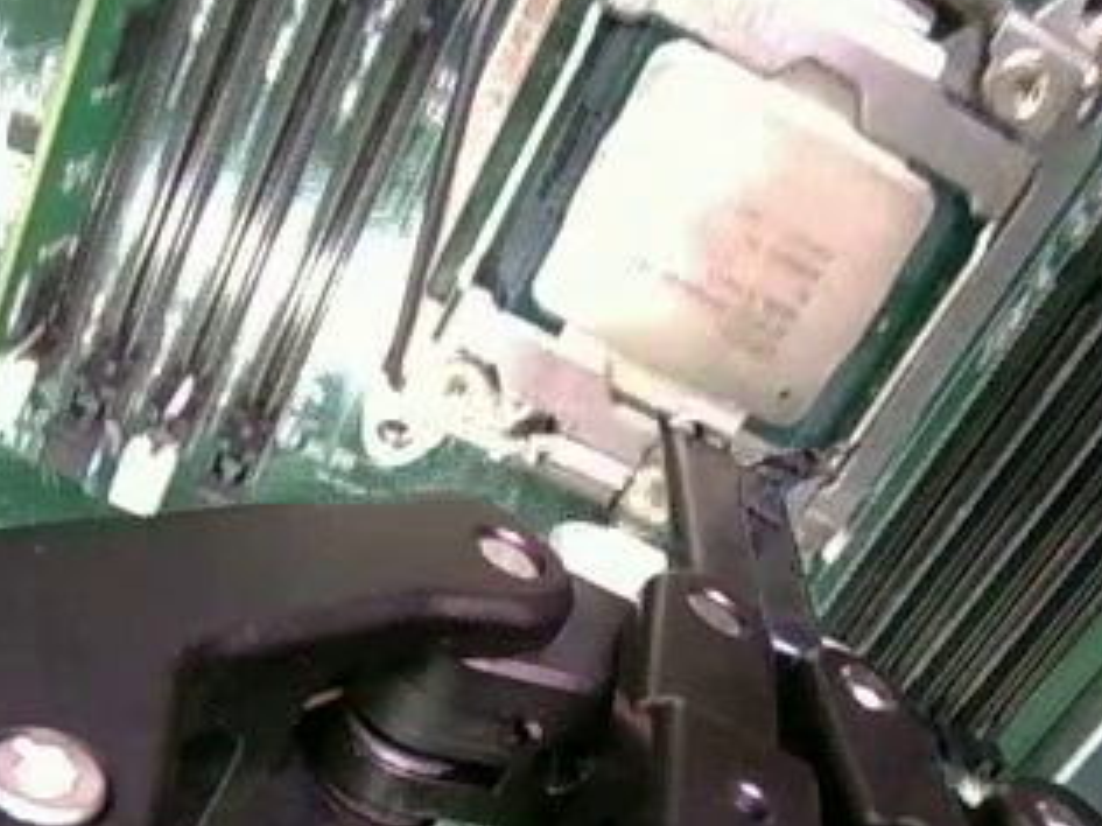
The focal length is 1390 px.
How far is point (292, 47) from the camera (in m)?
0.173
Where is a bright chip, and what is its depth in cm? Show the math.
Position in the image: (739, 232)
Edge pixels: (591, 160), (876, 318)
Apparent span = √((876 − 591)² + (318 − 160)²) = 326 px
Actual span ≈ 4.3 cm
Depth = focal length × actual span / apparent span = 1390 × 4.3 / 326 = 18.3 cm
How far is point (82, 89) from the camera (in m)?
0.151
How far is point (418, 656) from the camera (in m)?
0.106
